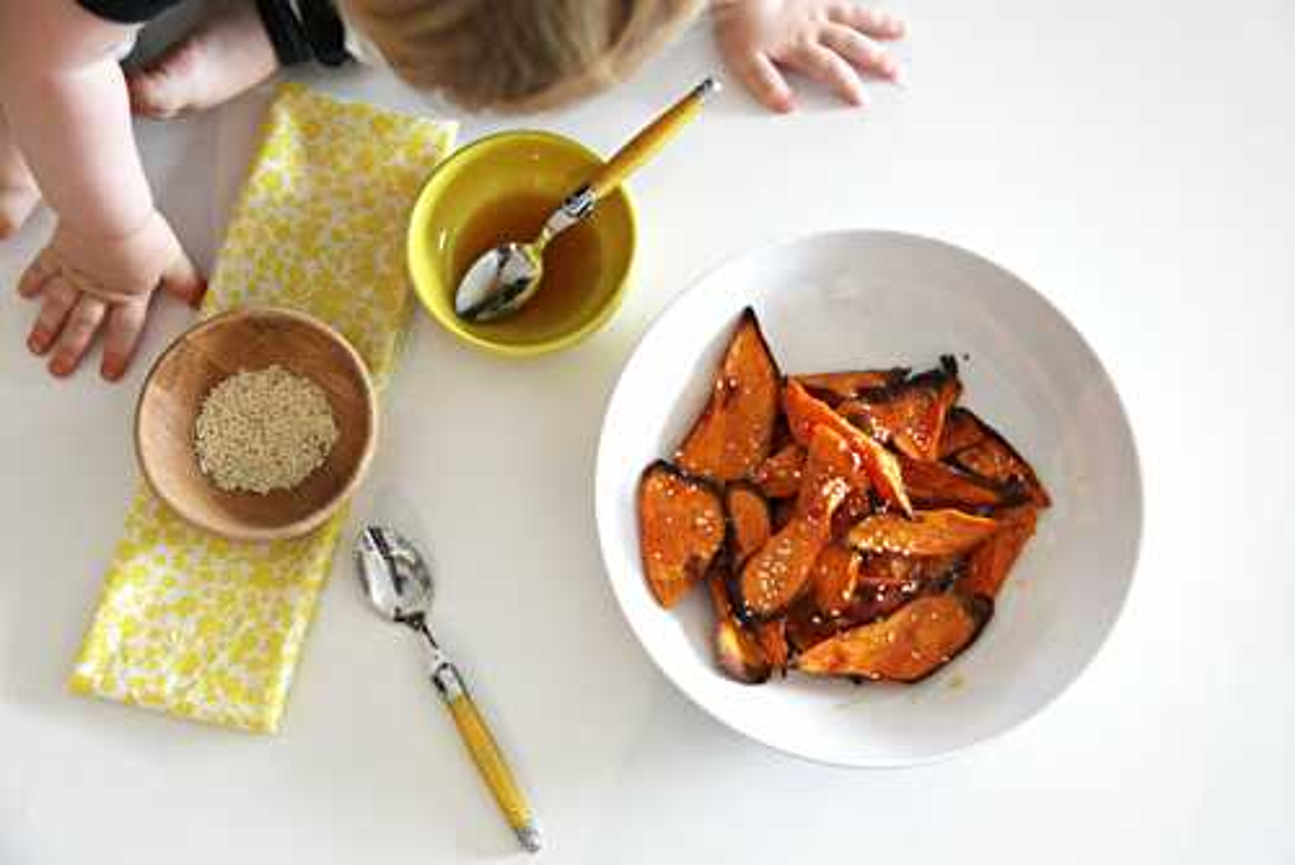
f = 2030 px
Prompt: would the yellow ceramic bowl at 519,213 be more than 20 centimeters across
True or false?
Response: false

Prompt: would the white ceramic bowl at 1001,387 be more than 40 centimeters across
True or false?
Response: false

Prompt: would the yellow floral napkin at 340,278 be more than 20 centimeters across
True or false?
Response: false

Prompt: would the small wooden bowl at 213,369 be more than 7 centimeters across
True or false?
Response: true

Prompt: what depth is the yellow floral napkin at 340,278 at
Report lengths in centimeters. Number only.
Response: 90.5

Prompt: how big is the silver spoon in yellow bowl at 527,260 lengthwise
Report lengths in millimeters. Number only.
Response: 152

